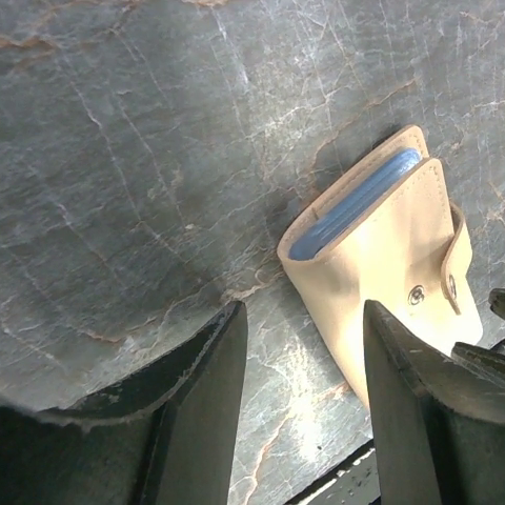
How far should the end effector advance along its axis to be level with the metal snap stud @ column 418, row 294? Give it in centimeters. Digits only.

2.4

